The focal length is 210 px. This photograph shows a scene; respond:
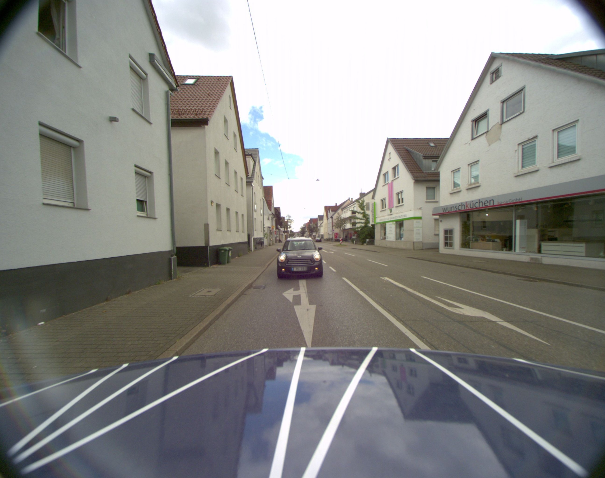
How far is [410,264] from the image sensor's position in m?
11.8

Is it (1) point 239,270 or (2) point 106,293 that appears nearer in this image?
(2) point 106,293

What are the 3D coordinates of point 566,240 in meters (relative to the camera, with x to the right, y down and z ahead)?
(15.20, -0.03, 12.30)

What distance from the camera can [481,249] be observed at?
12956 millimetres

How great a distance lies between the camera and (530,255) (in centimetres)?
1025

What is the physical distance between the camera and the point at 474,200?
1277 centimetres

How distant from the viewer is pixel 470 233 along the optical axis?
1444cm

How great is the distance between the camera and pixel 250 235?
72.7 ft

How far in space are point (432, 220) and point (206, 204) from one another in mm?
19612

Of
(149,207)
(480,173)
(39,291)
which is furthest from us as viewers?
(480,173)

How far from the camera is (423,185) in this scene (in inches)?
788

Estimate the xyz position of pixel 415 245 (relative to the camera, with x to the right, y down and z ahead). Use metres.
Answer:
(10.59, 0.36, 20.09)

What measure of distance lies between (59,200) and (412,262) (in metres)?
14.0

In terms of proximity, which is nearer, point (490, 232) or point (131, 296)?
point (131, 296)

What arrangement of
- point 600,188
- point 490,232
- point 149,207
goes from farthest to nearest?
1. point 490,232
2. point 600,188
3. point 149,207

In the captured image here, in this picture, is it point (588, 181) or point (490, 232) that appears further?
point (490, 232)

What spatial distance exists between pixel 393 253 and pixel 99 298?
18.7 meters

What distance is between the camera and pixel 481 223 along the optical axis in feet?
53.1

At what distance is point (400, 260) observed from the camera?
13764 millimetres

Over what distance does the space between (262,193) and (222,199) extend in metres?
16.8

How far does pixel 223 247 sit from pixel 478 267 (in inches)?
523

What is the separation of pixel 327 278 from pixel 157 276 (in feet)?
19.0

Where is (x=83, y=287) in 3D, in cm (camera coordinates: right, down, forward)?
(-456, 95, 440)
